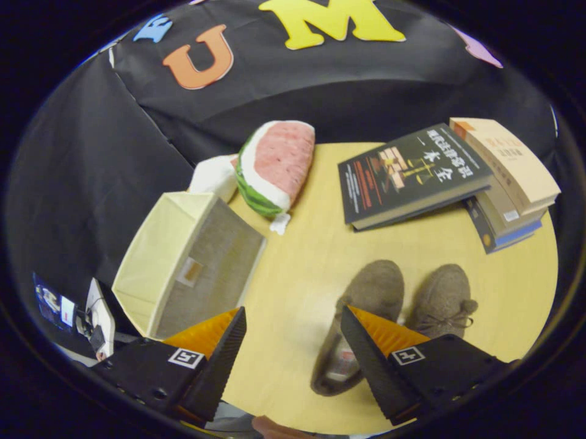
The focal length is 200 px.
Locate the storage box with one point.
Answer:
(171, 261)

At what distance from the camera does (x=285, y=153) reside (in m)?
0.38

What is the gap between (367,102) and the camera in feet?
1.48

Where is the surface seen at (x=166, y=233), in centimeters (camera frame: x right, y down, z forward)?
(-27.0, 3.4, 35.7)

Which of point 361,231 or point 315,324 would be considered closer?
point 315,324

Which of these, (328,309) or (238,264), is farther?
(238,264)

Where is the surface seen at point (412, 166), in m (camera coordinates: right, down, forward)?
(0.204, -0.105, 0.280)

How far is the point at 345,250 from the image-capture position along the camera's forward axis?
12.89 inches

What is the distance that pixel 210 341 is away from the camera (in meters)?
0.08

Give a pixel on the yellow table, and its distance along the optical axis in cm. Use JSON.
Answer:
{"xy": [304, 269], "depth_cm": 32.9}

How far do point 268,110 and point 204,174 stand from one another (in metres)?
0.34

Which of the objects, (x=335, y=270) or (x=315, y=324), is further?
(x=335, y=270)

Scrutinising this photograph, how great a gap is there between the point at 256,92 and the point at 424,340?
0.74m

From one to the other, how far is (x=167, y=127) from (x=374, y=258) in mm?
1053

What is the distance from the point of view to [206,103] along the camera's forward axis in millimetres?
576

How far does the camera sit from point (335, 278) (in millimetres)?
299

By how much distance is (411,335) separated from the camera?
3.01 inches

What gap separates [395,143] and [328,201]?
20.5 cm

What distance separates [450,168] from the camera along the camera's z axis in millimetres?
225
